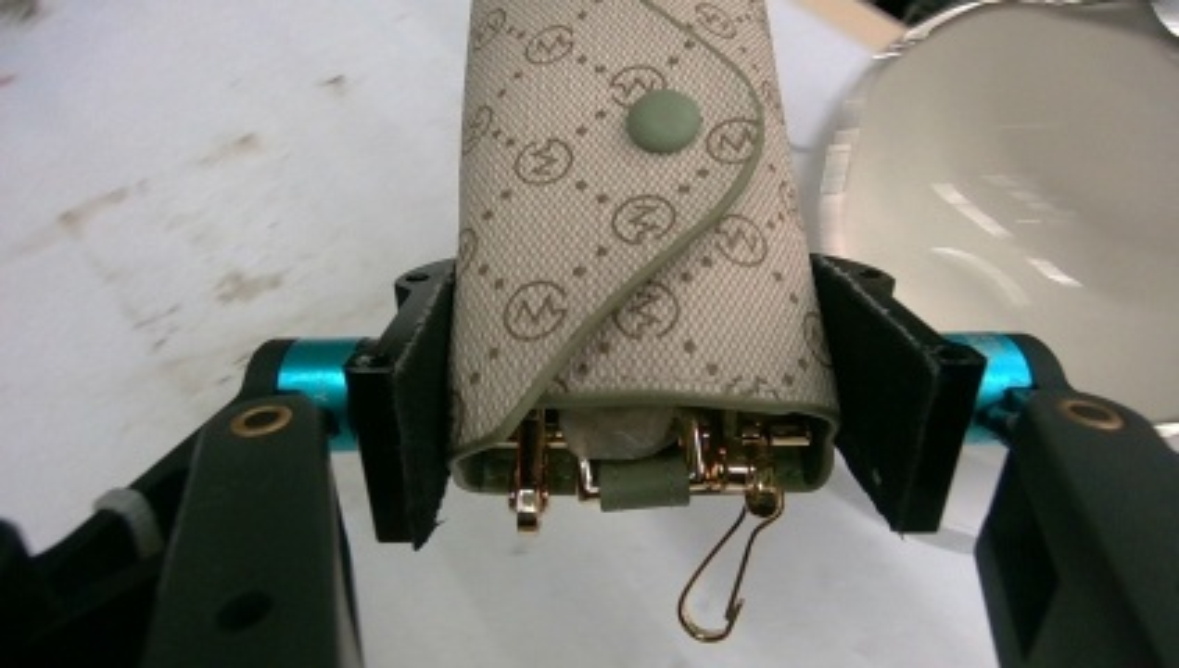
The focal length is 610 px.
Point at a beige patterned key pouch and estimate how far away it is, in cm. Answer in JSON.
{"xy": [635, 310], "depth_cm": 8.6}
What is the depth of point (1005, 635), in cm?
7.0
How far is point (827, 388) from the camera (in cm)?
9.0
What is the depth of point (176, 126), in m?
0.252
